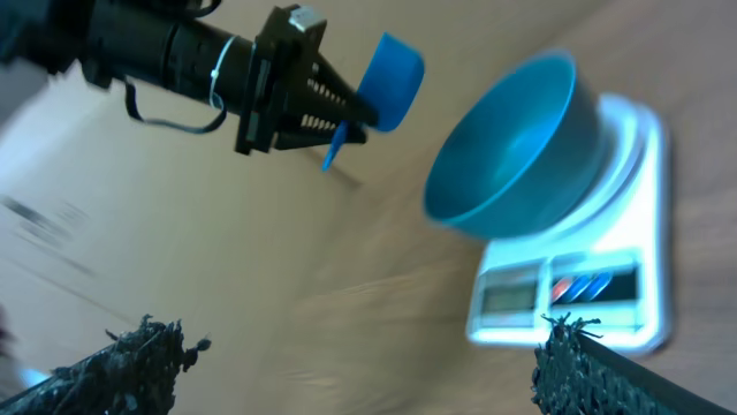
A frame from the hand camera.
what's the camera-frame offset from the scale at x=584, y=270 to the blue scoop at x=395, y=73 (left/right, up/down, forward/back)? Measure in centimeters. left by 12.6 cm / up by 15.9 cm / forward by 6.4 cm
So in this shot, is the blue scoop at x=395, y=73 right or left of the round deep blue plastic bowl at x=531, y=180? left
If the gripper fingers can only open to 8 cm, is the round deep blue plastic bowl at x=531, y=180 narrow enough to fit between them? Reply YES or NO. NO
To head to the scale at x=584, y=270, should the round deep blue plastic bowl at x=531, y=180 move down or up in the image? down
